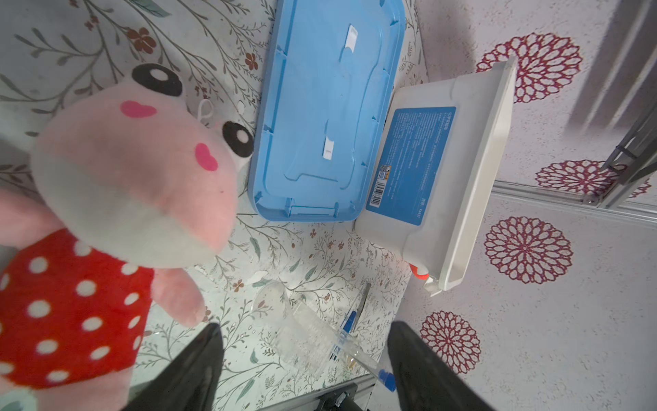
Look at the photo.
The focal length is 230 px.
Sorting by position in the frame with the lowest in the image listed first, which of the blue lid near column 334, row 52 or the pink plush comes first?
the pink plush
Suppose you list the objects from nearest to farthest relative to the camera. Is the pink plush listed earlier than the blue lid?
yes
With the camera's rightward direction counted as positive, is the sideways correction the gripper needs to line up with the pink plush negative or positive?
negative
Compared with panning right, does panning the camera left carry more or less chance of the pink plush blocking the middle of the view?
more
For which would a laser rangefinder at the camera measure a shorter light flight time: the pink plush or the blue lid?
the pink plush
